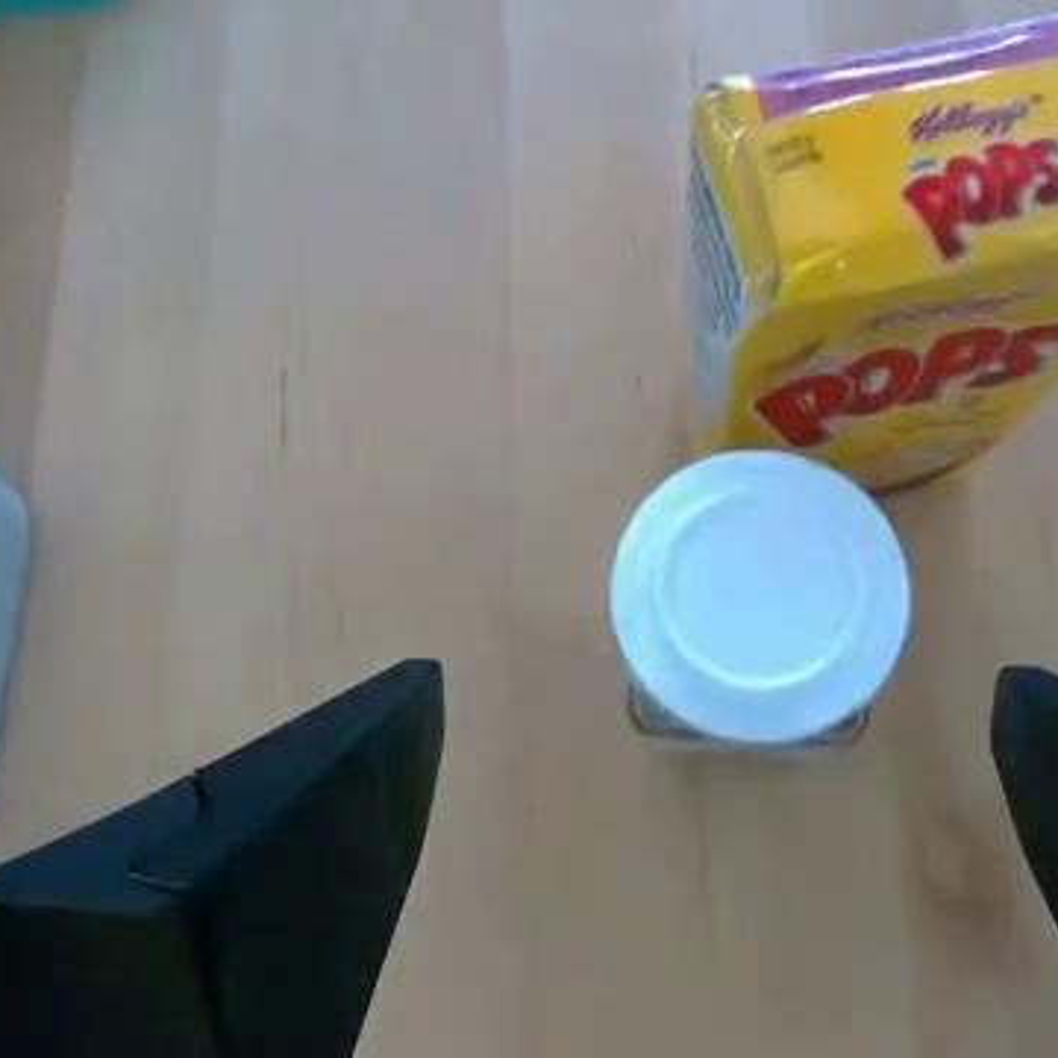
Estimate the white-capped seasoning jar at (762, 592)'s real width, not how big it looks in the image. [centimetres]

about 4.5 centimetres

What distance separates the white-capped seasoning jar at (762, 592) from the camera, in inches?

about 5.6 inches

